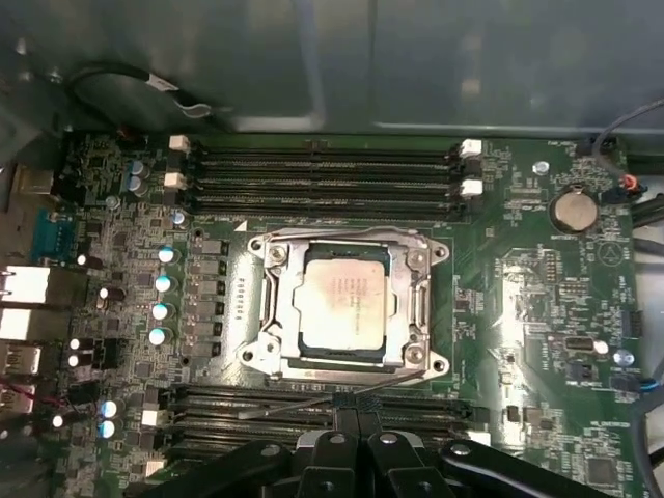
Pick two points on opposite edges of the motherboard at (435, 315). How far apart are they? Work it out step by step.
Physical span ≈ 28.7 cm
Edges: (74, 315), (637, 315)
Span in pixels = 637 - 74 = 563 px
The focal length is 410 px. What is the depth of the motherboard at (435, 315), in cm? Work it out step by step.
Distance from the camera = focal length * physical span / span in pixels = 410 * 28.7 / 563 = 20.9 cm
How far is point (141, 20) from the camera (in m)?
0.15
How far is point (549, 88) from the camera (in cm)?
17.8
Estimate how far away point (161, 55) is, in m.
0.17
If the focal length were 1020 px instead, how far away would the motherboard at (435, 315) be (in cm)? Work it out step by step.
Distance from the camera = focal length * physical span / span in pixels = 1020 * 28.7 / 563 = 52.0 cm
